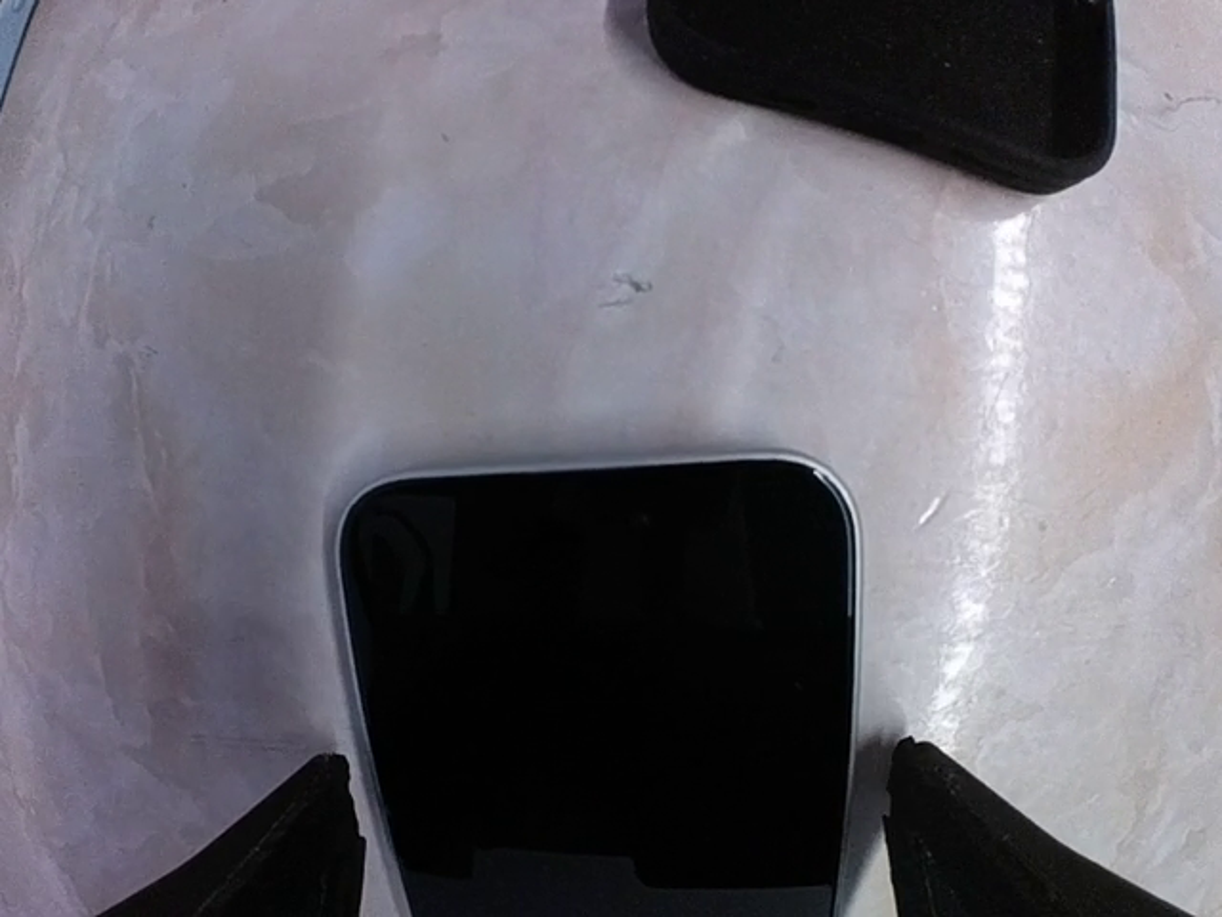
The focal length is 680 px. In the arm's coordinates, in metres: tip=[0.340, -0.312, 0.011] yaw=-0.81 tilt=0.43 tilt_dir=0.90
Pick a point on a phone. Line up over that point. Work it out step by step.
Phone: at (598, 679)
Going straight down, the gripper lands at: (621, 793)
Gap right in the picture ≈ -0.003 m
Gap up in the picture ≈ 0.020 m
Picture right, in the arm's axes = (cos(yaw), sin(yaw)) = (cos(-0.81), sin(-0.81)) = (0.689, -0.724)
Picture up, in the arm's axes = (-sin(yaw), cos(yaw)) = (0.724, 0.689)
Move = gap right × picture right + gap up × picture up = -0.003 × (0.689, -0.724) + 0.020 × (0.724, 0.689) = (0.012, 0.016) m
Goal = tip + move = (0.340, -0.312) + (0.012, 0.016) = (0.352, -0.296) m
Length of the move = √(0.012² + 0.016²) = 0.02000 m
Lined up to begin with (within 0.02 m)? 0.02000 ≥ 0.02, so no
